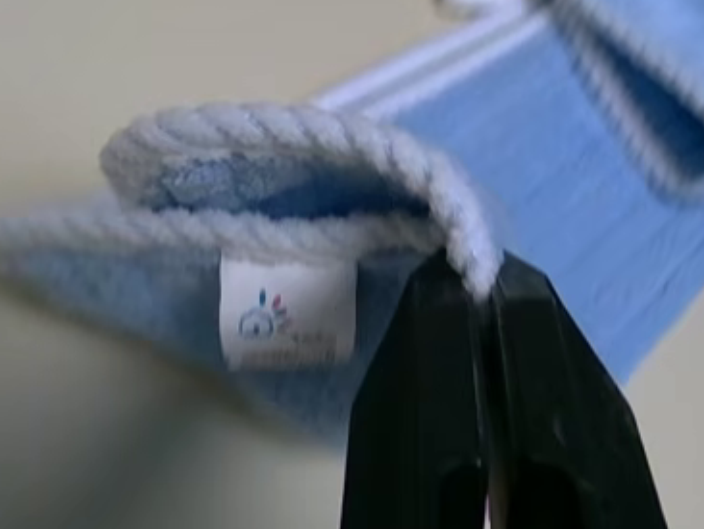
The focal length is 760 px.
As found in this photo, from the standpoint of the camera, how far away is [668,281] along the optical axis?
9.61 inches

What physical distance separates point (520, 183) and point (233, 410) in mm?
110

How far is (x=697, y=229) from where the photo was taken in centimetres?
25.4

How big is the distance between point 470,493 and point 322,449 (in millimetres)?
111

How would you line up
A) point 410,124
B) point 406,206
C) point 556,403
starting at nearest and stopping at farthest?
1. point 556,403
2. point 406,206
3. point 410,124

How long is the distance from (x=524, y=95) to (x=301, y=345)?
0.148 m

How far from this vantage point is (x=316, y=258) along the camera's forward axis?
12.7 cm

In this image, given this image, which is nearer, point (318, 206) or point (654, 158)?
point (318, 206)

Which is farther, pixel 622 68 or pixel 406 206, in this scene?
pixel 622 68

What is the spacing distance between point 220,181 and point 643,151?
6.94 inches

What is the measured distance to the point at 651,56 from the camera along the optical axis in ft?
0.815

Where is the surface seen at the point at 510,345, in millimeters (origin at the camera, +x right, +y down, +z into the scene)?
(20, 10, 93)

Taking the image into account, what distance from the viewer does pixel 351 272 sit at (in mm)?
128

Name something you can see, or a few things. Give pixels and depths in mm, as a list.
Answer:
- small white label (289, 312): 128 mm

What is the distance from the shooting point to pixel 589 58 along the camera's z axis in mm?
254

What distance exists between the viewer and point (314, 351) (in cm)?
12.8

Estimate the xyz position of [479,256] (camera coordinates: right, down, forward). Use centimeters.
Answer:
(1.9, -0.1, 10.8)

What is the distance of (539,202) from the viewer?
0.231m
